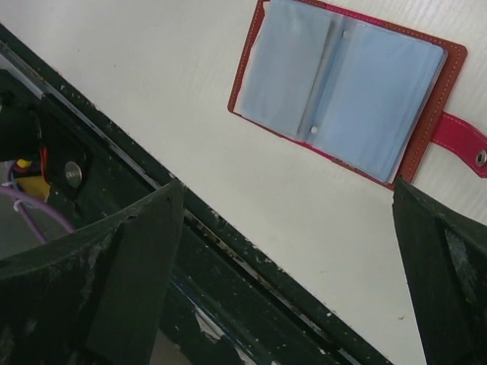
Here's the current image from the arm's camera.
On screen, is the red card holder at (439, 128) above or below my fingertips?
The red card holder at (439, 128) appears above the fingertips in the 2D image.

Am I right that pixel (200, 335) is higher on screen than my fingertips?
No.

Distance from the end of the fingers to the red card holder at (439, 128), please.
It's 5.5in.

